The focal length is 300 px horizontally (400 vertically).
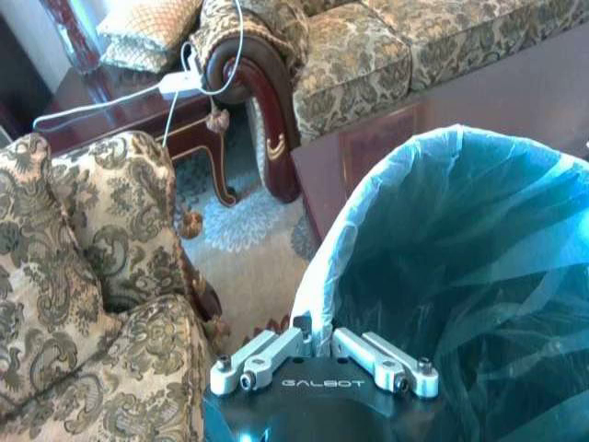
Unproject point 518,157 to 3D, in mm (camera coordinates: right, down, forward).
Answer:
(157, -35, 211)

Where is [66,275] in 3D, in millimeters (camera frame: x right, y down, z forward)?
(-531, 91, 672)

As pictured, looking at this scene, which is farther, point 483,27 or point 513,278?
point 483,27

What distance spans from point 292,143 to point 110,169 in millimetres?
754

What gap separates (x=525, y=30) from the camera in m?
1.30

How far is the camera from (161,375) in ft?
2.15

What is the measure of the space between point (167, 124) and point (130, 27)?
1.456ft

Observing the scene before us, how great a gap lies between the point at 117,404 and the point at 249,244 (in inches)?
32.92

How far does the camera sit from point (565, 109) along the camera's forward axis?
29.52 inches

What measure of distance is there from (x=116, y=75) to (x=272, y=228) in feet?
3.24

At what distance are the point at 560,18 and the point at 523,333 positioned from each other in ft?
5.30

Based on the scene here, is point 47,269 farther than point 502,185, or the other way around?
point 47,269

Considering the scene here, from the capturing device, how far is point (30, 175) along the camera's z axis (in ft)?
2.12

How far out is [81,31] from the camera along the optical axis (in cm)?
157.1

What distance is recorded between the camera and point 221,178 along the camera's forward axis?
1443 millimetres

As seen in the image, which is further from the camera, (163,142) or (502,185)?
(163,142)

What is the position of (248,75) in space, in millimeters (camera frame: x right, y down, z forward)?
(-196, -433, 1161)

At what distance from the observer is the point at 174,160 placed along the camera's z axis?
1346 millimetres

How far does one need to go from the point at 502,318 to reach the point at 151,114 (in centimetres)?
132.4

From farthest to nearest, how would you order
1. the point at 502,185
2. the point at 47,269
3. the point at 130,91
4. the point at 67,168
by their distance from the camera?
the point at 130,91 → the point at 67,168 → the point at 47,269 → the point at 502,185

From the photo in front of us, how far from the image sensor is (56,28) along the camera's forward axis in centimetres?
151.9

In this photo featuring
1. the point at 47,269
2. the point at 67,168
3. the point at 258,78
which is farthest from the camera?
the point at 258,78

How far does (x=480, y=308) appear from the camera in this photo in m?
0.27
